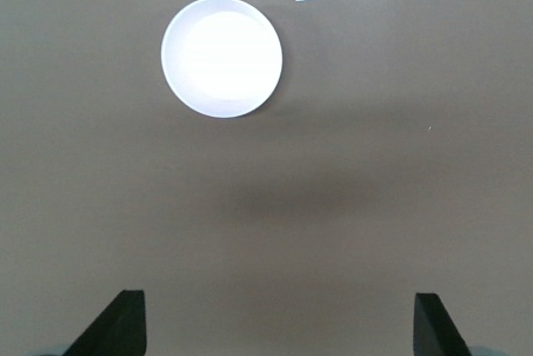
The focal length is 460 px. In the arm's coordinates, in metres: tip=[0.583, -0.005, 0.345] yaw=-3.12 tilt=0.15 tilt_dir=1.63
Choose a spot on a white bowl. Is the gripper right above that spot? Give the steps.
White bowl: pixel (221, 58)
Where the gripper would land: (299, 108)
Error right in the picture ≈ -0.082 m
Error up in the picture ≈ 0.058 m
Picture right, in the arm's axes = (cos(yaw), sin(yaw)) = (cos(-3.12), sin(-3.12)) = (-1.000, -0.022)
Picture up, in the arm's axes = (-sin(yaw), cos(yaw)) = (0.022, -1.000)
Move = error right · picture right + error up · picture up = -0.082 · (-1.000, -0.022) + 0.058 · (0.022, -1.000) = (0.083, -0.056) m
New position = tip + move = (0.583, -0.005) + (0.083, -0.056) = (0.666, -0.061) m
Length of the move = √(0.083² + (-0.056)²) = 0.100 m
Lined up (within 0.02 m)? 0.100 ≥ 0.02, so no
